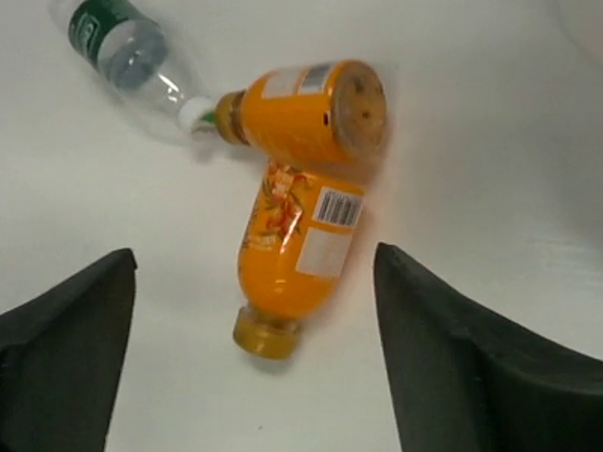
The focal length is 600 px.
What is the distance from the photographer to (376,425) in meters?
0.354

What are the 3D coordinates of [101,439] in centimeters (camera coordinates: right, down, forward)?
(-4.1, 4.4, 12.3)

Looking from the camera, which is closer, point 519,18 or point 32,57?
point 519,18

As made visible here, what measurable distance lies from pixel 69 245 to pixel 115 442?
16.6 centimetres

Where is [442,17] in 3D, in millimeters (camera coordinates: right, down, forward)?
(97, -144, 404)

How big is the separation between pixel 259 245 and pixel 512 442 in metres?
0.278

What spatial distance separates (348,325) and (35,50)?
0.444 meters

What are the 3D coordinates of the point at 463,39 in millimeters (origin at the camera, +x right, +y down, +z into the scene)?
(108, -125, 394)

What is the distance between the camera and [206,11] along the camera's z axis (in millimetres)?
501

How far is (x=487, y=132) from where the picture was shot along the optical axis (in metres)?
0.370

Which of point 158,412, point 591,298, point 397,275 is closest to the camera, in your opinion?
point 397,275

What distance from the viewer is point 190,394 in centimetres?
41.0

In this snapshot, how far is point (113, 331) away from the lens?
0.129 m

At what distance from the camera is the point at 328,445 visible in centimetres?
36.3

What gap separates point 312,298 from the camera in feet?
1.138

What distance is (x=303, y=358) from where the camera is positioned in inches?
15.11

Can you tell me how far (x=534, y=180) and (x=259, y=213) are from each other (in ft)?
0.532

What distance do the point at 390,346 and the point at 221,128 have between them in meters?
0.306

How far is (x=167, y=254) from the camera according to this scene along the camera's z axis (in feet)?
1.477

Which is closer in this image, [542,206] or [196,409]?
[542,206]

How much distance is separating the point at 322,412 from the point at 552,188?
0.190m

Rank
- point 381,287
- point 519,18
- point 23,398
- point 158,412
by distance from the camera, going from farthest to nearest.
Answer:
1. point 158,412
2. point 519,18
3. point 381,287
4. point 23,398

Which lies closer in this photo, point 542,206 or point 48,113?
point 542,206
